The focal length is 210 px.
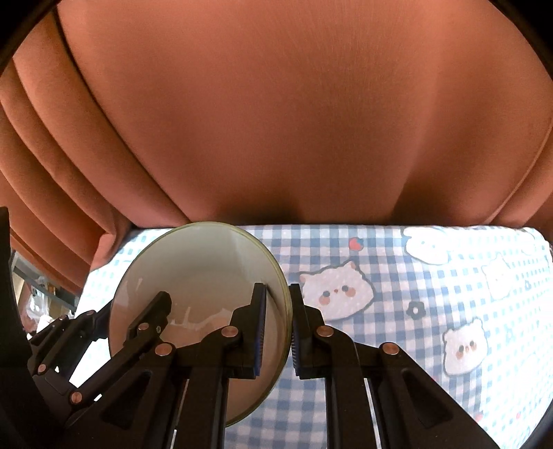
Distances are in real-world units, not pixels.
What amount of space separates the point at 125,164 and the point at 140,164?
0.022 m

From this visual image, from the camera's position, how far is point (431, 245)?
0.279 meters

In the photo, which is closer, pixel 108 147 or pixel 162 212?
pixel 108 147

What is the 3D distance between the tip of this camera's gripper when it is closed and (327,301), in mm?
156

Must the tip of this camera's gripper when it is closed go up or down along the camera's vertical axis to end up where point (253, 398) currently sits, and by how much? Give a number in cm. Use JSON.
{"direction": "down", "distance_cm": 3.6}

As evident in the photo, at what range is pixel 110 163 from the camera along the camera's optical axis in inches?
8.25

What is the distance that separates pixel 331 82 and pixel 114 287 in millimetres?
451

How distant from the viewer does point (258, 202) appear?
304mm

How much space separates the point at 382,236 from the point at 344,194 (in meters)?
0.094

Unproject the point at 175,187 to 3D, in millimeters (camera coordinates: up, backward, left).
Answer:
(72, -279, 145)

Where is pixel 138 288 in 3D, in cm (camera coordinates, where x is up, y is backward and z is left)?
(-3.5, -12.1, 9.3)

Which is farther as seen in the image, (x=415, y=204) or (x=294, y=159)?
(x=415, y=204)

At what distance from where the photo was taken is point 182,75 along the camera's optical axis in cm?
14.1

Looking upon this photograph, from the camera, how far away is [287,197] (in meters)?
0.292

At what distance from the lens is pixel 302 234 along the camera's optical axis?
1.065ft

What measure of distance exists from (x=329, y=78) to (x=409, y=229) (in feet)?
0.853

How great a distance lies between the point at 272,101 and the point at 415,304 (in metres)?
0.302

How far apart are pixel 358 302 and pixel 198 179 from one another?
26.7cm

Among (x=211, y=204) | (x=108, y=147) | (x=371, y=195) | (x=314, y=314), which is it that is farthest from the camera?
(x=211, y=204)

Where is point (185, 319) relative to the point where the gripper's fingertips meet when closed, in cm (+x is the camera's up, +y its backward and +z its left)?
(-2.4, -0.9, 6.7)

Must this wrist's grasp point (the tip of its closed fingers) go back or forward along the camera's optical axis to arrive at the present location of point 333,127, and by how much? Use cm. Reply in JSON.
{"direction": "forward", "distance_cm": 6.1}

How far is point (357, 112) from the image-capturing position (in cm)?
17.0

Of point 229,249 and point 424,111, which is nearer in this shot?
point 229,249

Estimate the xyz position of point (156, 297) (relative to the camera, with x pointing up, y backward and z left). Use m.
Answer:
(-0.042, -0.127, 0.083)

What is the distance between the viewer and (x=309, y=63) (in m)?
0.133

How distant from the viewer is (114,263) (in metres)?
0.340

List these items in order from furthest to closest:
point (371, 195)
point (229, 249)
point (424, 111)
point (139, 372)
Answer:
point (371, 195) → point (424, 111) → point (229, 249) → point (139, 372)
